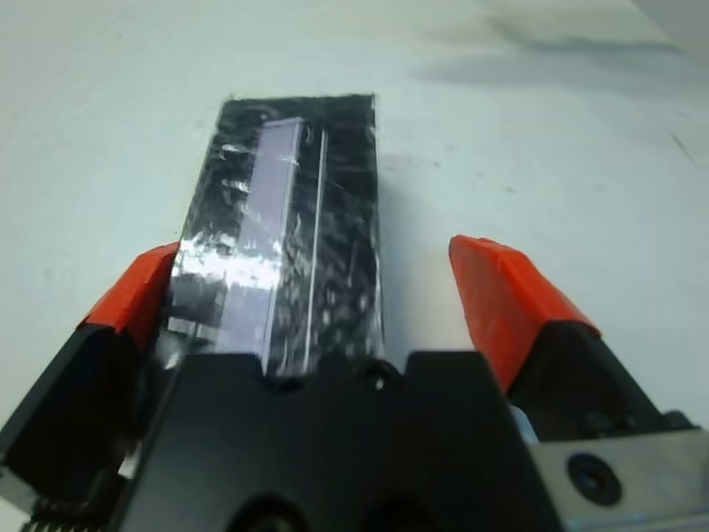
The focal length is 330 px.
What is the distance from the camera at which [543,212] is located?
12.9 centimetres

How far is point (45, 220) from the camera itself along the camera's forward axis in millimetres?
140

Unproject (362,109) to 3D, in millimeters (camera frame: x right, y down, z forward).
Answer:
(10, -60, 117)

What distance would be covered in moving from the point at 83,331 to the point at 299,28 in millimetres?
232

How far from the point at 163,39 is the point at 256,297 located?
23.3cm

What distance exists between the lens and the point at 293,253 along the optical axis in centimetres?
9.0

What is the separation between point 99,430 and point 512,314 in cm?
9.8

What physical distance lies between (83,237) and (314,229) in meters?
0.104

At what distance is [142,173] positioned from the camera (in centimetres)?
15.2

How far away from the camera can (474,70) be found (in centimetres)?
18.3

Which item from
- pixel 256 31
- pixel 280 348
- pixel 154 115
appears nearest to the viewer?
pixel 280 348

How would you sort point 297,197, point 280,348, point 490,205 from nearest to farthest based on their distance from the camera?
point 280,348
point 297,197
point 490,205

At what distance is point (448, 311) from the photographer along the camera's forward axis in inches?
4.31

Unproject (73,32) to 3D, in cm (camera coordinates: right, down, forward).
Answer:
(-19.1, -18.1, 23.6)

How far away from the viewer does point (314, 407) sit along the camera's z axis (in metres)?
0.051

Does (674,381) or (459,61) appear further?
(459,61)

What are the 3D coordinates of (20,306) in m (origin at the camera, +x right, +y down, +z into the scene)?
(-0.114, 0.010, 0.119)

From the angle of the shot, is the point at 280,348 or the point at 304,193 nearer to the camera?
the point at 280,348

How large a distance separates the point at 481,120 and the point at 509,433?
0.156 m

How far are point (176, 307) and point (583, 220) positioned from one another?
145 millimetres

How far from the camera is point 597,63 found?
0.183 m

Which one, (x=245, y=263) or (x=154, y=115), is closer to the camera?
(x=245, y=263)

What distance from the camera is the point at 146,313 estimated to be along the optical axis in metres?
0.082
